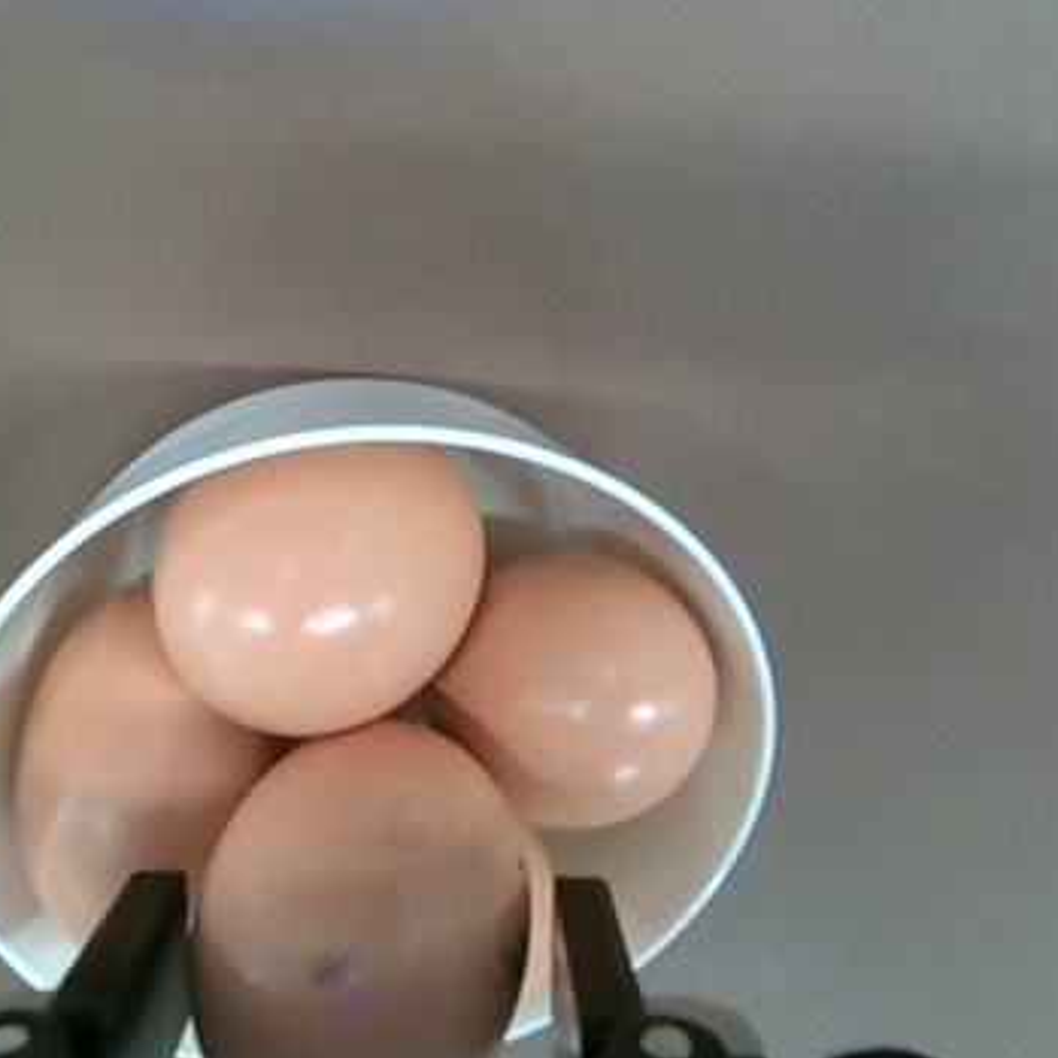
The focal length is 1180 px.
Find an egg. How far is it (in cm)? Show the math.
Position in the image: (362, 917)
Opposite edges: (195, 944), (525, 944)
Apparent span = 525 - 195 = 330 px
Physical span ≈ 3.9 cm
Depth = focal length · physical span / apparent span = 1180 · 3.9 / 330 = 13.9 cm
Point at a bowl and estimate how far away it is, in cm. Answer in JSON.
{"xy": [738, 689], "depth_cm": 17.1}
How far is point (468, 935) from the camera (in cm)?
13.5
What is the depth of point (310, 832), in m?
0.139
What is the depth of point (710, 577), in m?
0.156
